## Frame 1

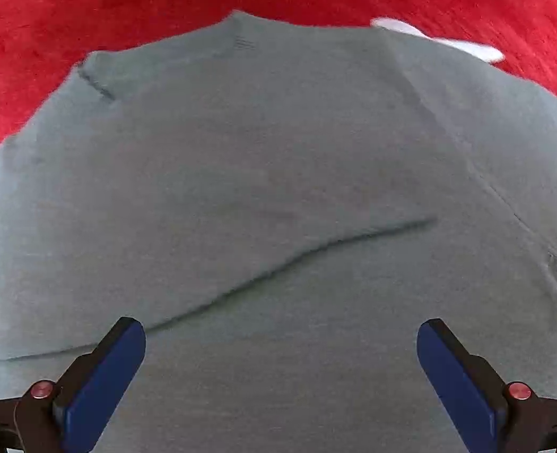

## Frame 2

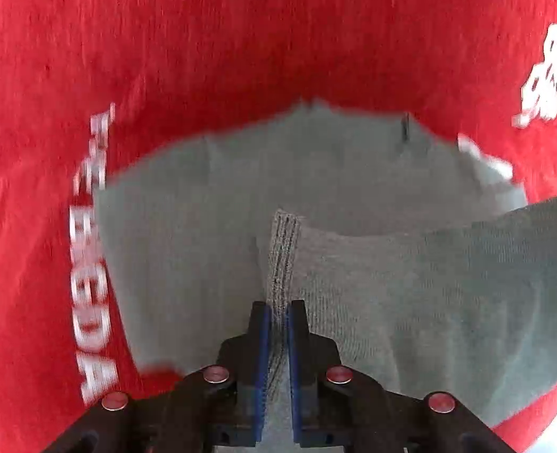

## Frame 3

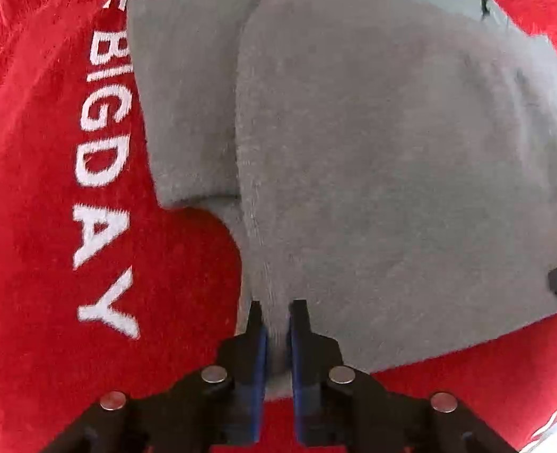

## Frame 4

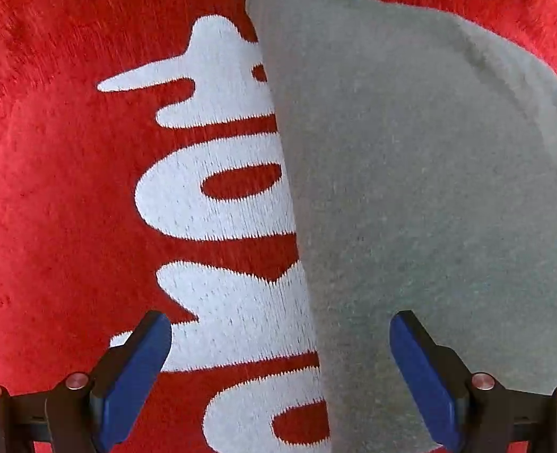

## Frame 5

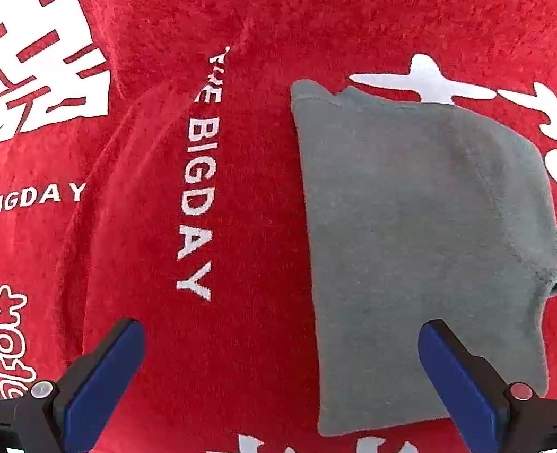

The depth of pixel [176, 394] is 25.5 cm.
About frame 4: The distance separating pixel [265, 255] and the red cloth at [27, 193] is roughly 20.3 cm.
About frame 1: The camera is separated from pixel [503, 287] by 16.1 cm.
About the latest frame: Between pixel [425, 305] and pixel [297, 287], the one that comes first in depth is pixel [425, 305].
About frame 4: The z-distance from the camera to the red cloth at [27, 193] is 20.9 cm.
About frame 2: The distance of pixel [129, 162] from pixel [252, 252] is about 14.3 cm.
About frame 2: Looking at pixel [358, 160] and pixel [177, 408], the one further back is pixel [358, 160].
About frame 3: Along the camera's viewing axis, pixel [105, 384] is 14.8 cm out.
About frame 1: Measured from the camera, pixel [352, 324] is 15.5 cm away.
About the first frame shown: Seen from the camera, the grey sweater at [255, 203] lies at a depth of 16.8 cm.
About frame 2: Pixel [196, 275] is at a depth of 23.5 cm.
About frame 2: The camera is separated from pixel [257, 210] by 26.7 cm.
